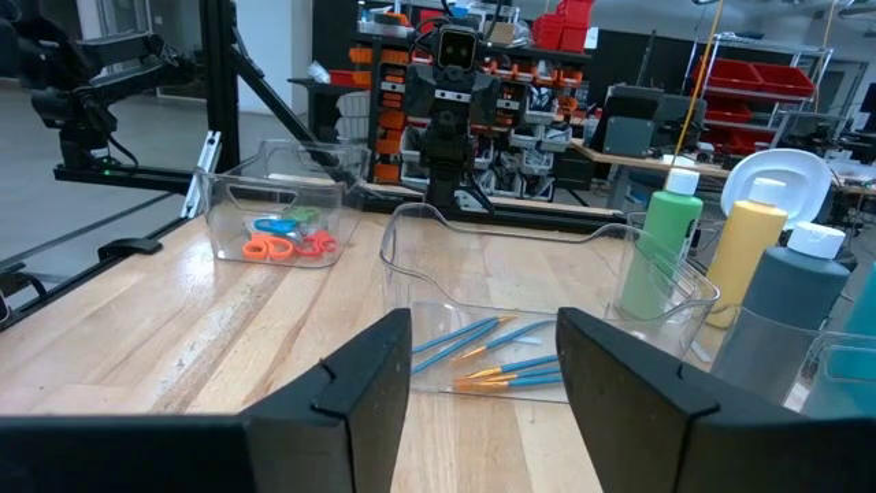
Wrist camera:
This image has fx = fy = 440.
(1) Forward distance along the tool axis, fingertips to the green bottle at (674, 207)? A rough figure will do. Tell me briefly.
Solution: 33 cm more.
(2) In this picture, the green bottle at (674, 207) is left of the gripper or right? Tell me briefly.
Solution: Right, no doubt.
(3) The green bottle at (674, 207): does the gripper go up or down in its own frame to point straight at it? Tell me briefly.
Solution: Move down.
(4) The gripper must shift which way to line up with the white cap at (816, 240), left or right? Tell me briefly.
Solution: Going by the photo, right.
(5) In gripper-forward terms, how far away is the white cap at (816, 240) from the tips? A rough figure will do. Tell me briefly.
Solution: Approx. 19 cm.
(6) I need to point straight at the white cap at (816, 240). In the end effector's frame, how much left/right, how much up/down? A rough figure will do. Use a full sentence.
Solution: It's 25 cm to the right and 4 cm down in the gripper's frame.
